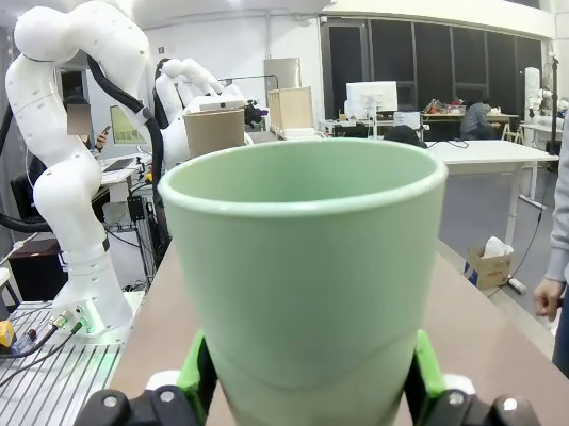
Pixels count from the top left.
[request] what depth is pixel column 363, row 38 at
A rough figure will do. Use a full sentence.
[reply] The range from the camera to pixel column 363, row 38 is 580 cm.
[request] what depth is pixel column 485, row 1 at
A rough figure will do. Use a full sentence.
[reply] The range from the camera to pixel column 485, row 1 is 537 cm.
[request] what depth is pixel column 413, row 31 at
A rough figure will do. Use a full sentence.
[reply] The range from the camera to pixel column 413, row 31 is 583 cm.
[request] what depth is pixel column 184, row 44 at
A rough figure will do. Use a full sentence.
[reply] The range from the camera to pixel column 184, row 44 is 552 cm.
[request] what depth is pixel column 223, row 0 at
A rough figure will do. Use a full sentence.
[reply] The range from the camera to pixel column 223, row 0 is 483 cm.
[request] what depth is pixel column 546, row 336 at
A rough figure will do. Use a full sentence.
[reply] The range from the camera to pixel column 546, row 336 is 167 cm.
